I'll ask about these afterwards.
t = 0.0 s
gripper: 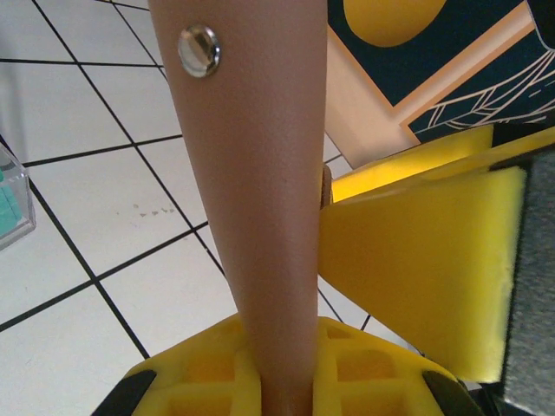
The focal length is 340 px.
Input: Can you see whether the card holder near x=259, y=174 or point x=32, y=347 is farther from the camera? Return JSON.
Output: {"result": "point x=32, y=347"}
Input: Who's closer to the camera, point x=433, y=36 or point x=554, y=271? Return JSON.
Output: {"result": "point x=554, y=271"}
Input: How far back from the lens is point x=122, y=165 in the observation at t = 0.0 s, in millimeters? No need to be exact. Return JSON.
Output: {"result_mm": 305}
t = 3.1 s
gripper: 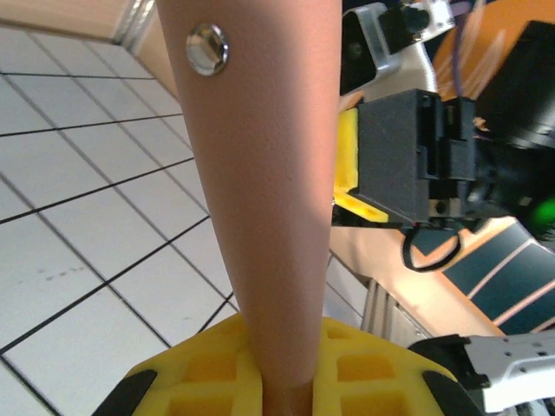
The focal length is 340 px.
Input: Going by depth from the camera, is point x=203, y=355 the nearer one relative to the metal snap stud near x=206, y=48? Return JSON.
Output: {"result": false}
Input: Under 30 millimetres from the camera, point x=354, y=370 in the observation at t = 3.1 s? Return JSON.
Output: {"result": false}
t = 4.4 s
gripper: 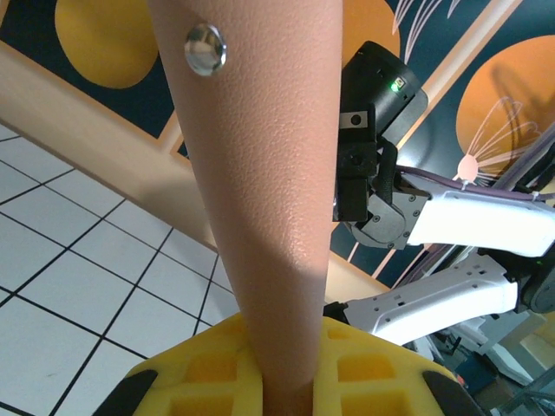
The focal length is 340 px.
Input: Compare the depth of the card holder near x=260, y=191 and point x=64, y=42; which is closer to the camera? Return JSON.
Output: {"result": "card holder near x=260, y=191"}
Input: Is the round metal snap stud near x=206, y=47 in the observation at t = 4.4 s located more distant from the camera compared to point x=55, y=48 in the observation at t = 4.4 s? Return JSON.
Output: {"result": false}
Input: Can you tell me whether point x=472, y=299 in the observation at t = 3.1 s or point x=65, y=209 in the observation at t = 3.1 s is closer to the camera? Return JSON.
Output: {"result": "point x=65, y=209 in the observation at t = 3.1 s"}
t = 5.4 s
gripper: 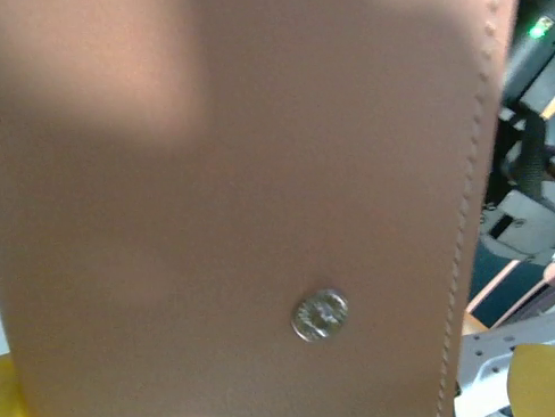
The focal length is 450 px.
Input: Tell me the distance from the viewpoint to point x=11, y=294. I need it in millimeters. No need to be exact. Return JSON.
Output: {"result_mm": 63}
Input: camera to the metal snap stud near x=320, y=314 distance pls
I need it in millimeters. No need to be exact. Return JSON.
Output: {"result_mm": 69}
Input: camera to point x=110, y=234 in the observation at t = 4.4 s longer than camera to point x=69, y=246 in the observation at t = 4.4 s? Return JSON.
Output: {"result": true}
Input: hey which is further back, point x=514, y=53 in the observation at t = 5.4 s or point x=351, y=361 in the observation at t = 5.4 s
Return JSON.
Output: {"result": "point x=514, y=53 in the observation at t = 5.4 s"}
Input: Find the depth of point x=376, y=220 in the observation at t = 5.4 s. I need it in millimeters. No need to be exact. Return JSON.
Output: {"result_mm": 65}
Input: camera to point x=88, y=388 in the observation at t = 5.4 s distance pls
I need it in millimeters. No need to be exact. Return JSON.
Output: {"result_mm": 70}
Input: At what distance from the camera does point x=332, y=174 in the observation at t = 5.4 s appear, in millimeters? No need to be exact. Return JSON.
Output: {"result_mm": 62}
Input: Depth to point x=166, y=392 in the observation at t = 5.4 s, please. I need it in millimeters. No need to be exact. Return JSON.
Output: {"result_mm": 72}
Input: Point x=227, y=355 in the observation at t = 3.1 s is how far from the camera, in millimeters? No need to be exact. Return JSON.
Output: {"result_mm": 71}
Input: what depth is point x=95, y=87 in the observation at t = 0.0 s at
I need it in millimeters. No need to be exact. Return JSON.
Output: {"result_mm": 331}
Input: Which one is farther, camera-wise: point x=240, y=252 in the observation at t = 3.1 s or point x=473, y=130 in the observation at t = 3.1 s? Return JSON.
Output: {"result": "point x=473, y=130 in the observation at t = 3.1 s"}
